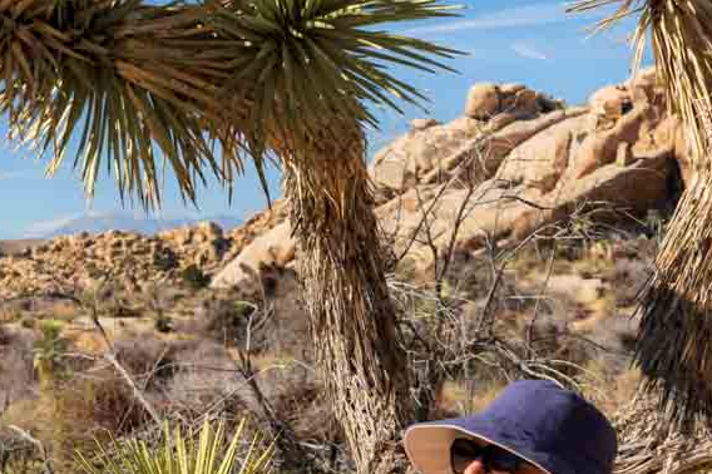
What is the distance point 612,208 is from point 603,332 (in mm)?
12163

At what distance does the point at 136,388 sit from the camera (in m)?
5.96

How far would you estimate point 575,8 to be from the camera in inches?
183

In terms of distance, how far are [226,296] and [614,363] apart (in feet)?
39.5

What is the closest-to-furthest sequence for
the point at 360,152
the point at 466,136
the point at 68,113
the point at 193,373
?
the point at 68,113 → the point at 360,152 → the point at 193,373 → the point at 466,136

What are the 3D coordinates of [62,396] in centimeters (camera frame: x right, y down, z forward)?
(-345, 187, 1286)

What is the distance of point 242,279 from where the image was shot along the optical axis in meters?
29.7

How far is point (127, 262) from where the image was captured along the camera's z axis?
154ft

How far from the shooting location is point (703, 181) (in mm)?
4551

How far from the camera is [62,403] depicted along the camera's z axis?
12.7 meters

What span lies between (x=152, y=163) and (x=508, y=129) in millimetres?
29779

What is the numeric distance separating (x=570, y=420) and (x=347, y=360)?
189 centimetres

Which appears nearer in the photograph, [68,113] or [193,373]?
[68,113]

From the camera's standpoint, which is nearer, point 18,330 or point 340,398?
point 340,398

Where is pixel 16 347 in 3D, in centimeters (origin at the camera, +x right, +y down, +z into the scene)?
(-748, 243, 2410)

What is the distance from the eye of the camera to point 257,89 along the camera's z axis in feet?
11.7

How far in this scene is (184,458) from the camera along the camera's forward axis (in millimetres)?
3686

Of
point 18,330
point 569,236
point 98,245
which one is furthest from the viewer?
point 98,245

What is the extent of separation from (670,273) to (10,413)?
12.6 m

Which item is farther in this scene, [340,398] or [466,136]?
[466,136]

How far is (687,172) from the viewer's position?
492 centimetres

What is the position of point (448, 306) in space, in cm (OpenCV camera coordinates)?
(50, 39, 633)

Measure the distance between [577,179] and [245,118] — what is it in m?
27.6
